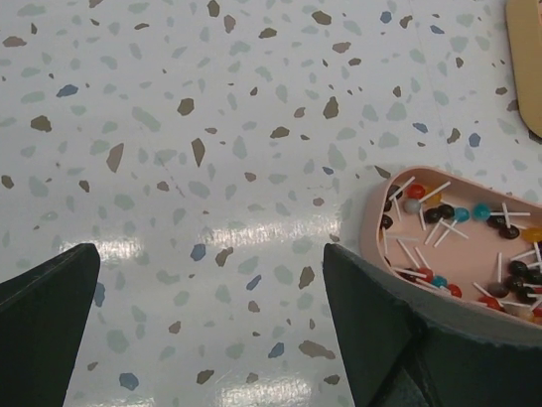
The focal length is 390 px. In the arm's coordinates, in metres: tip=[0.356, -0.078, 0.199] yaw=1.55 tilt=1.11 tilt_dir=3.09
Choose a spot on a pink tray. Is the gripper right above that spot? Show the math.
Pink tray: pixel (466, 261)
Spot straight below the gripper: (204, 275)
Offset right in the image ≈ 0.236 m
Offset up in the image ≈ 0.012 m
Image right, in the arm's axes = (cos(yaw), sin(yaw)) = (cos(1.55), sin(1.55)) = (0.021, 1.000)
Image up, in the arm's axes = (-sin(yaw), cos(yaw)) = (-1.000, 0.021)
Move = offset right × image right + offset up × image up = 0.236 × (0.021, 1.000) + 0.012 × (-1.000, 0.021) = (-0.007, 0.236) m
New position = tip + move = (0.356, -0.078) + (-0.007, 0.236) = (0.349, 0.158) m
Distance to move = √((-0.007)² + 0.236²) = 0.236 m
Lined up (within 0.02 m)? 0.236 ≥ 0.02, so no
